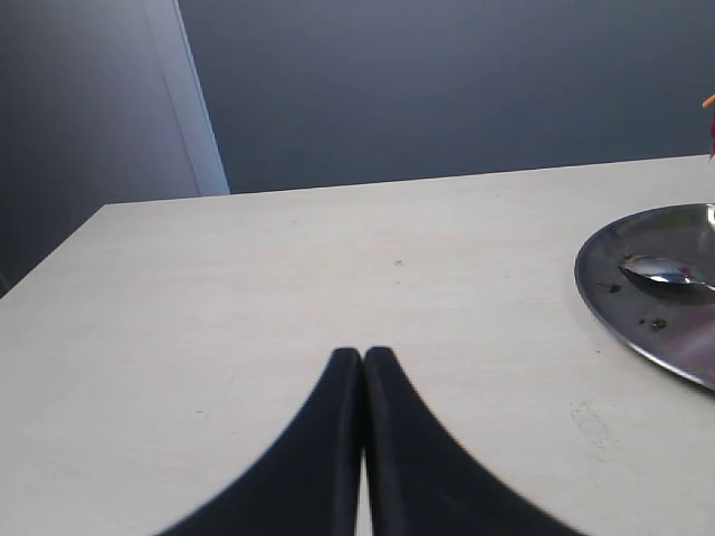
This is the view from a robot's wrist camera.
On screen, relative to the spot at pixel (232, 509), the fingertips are higher.
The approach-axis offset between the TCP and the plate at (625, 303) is 28.6 cm.
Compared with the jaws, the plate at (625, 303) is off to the right.
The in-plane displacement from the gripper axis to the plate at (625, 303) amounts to 20.8 cm right and 12.3 cm down.
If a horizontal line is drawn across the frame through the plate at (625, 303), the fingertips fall below it.
